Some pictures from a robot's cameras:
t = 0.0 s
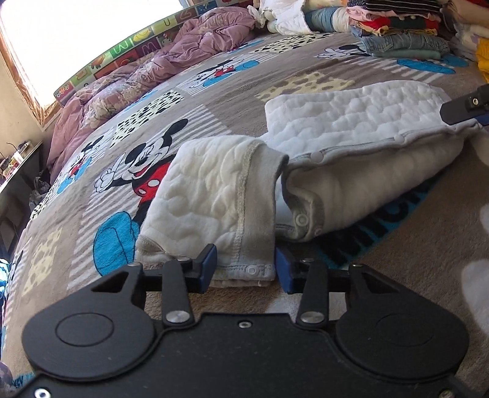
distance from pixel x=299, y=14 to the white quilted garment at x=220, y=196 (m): 0.987
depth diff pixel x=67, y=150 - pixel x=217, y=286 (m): 0.883
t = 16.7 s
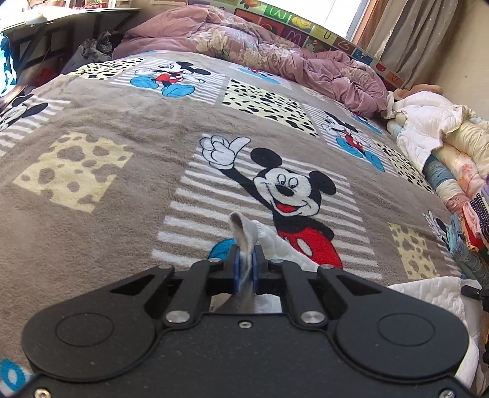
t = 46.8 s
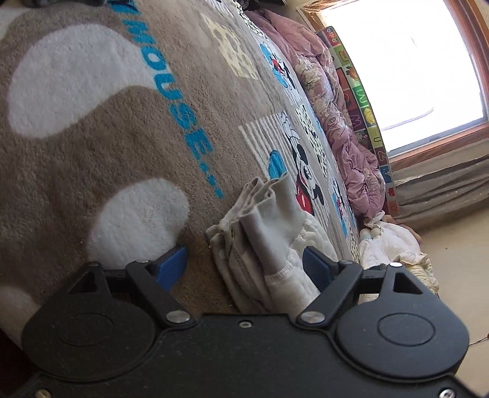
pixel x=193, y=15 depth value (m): 0.262
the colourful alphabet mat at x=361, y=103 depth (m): 1.499
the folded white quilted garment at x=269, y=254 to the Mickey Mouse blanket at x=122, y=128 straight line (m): 0.130
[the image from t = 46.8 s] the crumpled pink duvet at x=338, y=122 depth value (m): 1.352
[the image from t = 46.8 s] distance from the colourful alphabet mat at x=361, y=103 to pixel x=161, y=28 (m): 1.736
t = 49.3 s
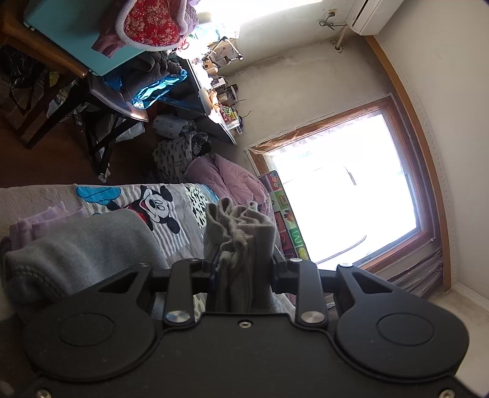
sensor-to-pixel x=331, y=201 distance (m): 1.920
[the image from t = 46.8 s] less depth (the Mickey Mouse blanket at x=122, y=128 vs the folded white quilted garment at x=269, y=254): Mickey Mouse blanket
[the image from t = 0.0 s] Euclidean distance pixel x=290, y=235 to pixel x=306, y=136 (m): 0.081
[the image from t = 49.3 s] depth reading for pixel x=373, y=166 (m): 1.890
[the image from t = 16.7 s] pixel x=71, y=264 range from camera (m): 0.155
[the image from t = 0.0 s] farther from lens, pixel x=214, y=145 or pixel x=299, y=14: pixel x=299, y=14
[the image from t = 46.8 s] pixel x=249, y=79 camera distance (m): 0.383
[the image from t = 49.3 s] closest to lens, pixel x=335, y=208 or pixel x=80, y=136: pixel x=80, y=136
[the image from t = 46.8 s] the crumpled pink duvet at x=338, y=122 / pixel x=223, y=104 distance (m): 1.327
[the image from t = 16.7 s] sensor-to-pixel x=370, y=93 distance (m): 1.148
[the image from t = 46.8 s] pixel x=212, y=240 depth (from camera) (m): 0.163
